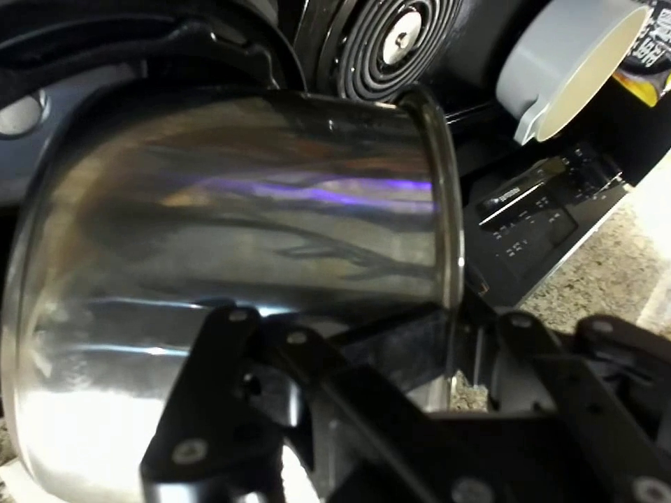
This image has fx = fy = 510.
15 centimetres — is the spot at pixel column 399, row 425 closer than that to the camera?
yes
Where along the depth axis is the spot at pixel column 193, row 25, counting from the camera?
~18.6 centimetres
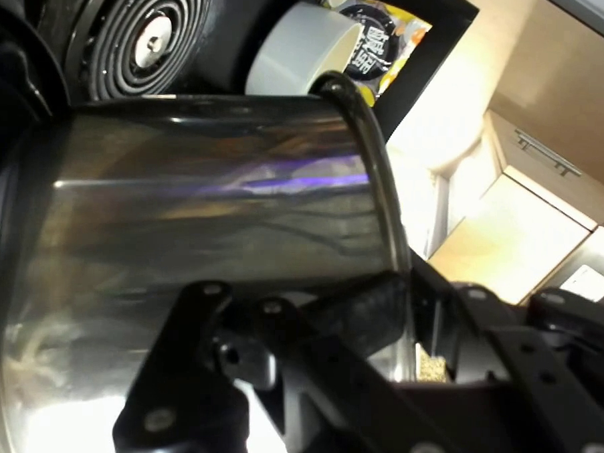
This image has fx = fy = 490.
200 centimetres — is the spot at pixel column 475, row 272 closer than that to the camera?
yes
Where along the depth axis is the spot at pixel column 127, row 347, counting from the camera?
~14.7 centimetres
